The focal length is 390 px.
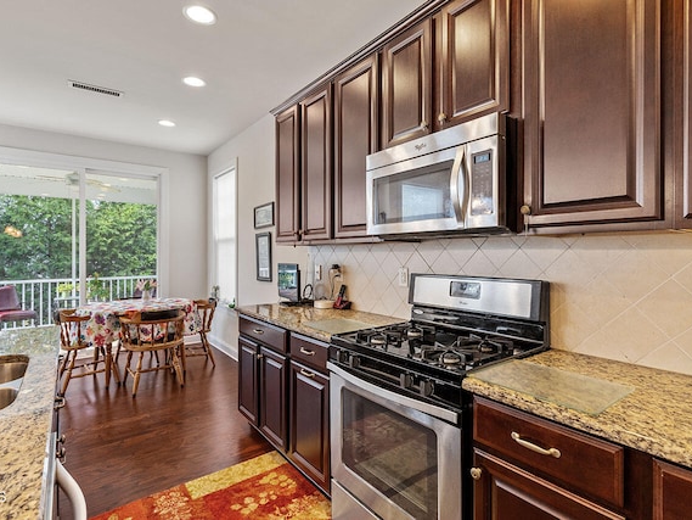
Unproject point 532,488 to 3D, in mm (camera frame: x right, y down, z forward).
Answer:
(531, 652, 1091)

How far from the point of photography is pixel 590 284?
1.53m

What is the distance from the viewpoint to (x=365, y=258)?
8.81ft

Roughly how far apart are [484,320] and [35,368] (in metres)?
1.76

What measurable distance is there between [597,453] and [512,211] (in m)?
0.83

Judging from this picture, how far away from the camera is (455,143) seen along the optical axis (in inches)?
61.6

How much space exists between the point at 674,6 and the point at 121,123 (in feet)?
15.5

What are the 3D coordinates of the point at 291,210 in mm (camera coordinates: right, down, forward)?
(-401, -368, 2866)

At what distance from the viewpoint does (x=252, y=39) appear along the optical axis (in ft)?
8.36

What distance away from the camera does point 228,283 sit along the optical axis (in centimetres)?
513

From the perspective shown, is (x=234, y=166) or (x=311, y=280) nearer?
(x=311, y=280)

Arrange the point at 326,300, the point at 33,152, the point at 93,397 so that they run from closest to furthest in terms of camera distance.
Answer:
the point at 326,300 → the point at 93,397 → the point at 33,152

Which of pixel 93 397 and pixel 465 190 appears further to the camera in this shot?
pixel 93 397

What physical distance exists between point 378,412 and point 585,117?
4.31 ft

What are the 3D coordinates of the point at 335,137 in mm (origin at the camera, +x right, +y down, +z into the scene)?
(-66, -761, 2401)

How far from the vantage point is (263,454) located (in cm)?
251

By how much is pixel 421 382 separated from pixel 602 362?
71 cm

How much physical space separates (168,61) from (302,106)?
1.07 metres

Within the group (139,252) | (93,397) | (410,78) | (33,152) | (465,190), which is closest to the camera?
(465,190)

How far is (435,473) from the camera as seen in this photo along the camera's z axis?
135 centimetres

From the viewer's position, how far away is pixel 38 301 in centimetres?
476

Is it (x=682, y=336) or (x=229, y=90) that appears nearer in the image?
(x=682, y=336)

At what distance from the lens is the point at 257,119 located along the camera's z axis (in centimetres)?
417
